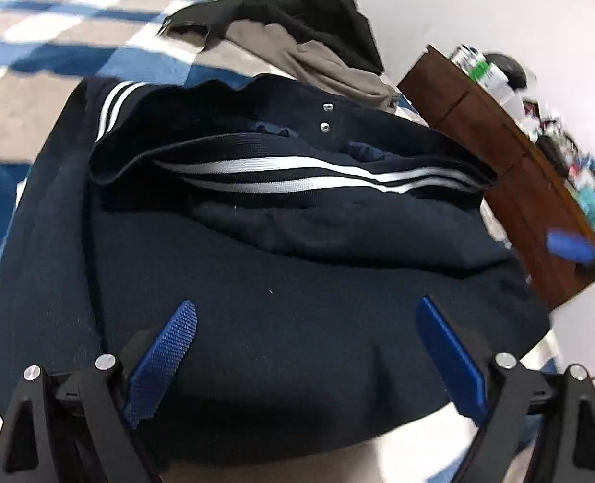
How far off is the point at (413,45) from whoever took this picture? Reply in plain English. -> The depth of the point at (413,45) is 166.9cm.
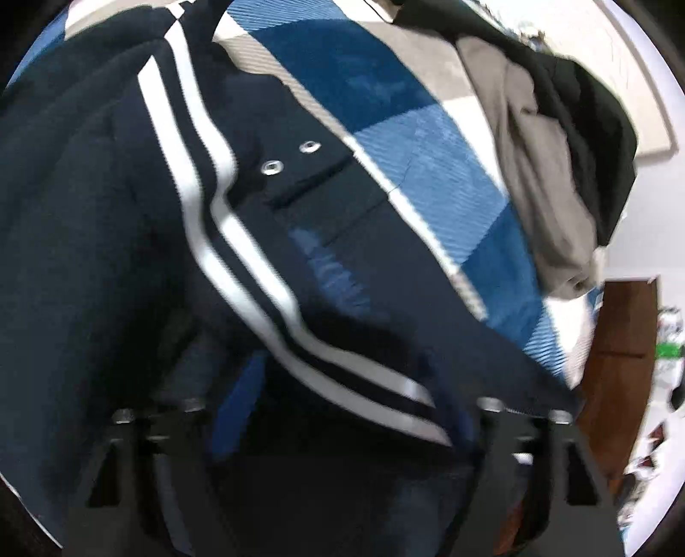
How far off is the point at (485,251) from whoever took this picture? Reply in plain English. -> The depth of the point at (485,251) is 24.1cm.
